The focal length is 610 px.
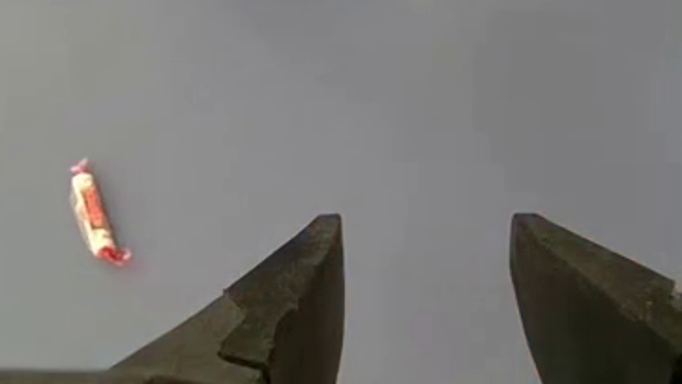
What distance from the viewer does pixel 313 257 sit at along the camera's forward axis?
3.40 inches

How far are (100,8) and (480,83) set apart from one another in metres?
0.33

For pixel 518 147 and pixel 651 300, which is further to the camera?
pixel 518 147

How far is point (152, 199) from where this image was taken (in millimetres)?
384

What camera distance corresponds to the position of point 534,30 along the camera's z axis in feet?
1.26

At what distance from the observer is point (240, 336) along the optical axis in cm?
6.5

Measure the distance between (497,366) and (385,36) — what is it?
9.09 inches

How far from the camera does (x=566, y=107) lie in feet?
1.14

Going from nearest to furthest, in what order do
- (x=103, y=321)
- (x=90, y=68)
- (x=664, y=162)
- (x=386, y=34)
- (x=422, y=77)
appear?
(x=664, y=162) → (x=103, y=321) → (x=422, y=77) → (x=386, y=34) → (x=90, y=68)

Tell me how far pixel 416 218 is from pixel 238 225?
10.4 cm

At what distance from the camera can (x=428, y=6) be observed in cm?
41.8

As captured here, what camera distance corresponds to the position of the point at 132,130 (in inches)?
16.57

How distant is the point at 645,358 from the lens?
0.210ft

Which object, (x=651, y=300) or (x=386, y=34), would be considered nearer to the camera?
(x=651, y=300)

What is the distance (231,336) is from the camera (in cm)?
6.5

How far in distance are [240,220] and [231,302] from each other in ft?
0.95

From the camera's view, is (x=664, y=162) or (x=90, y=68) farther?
(x=90, y=68)

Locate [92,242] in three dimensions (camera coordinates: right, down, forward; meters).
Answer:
(-0.145, 0.029, 0.365)

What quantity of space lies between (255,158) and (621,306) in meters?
0.33

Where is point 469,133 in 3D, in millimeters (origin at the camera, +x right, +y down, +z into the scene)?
(76, -34, 353)

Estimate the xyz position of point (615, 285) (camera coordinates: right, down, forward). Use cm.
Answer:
(3.4, 1.2, 7.5)

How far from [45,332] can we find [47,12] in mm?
300

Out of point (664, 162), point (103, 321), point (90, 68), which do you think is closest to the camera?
point (664, 162)
